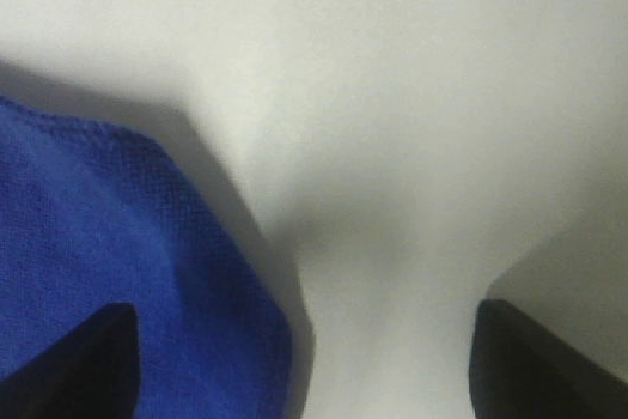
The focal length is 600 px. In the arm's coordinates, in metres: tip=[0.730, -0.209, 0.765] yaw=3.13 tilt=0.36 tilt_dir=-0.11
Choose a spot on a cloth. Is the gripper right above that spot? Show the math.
Cloth: at (53, 283)
Going straight down, the gripper lands at: (336, 294)
Error right in the image ≈ -0.077 m
Error up in the image ≈ -0.008 m
Image right, in the arm's axes = (cos(yaw), sin(yaw)) = (cos(3.13), sin(3.13)) = (-1.000, 0.012)
Image up, in the arm's axes = (-sin(yaw), cos(yaw)) = (-0.012, -1.000)
Move = error right × image right + error up × image up = -0.077 × (-1.000, 0.012) + (-0.008) × (-0.012, -1.000) = (0.077, 0.007) m
Target = tip + move = (0.730, -0.209) + (0.077, 0.007) = (0.807, -0.202) m
Distance to move = √(0.077² + 0.007²) = 0.077 m
Lined up (within 0.02 m)? 0.077 ≥ 0.02, so no
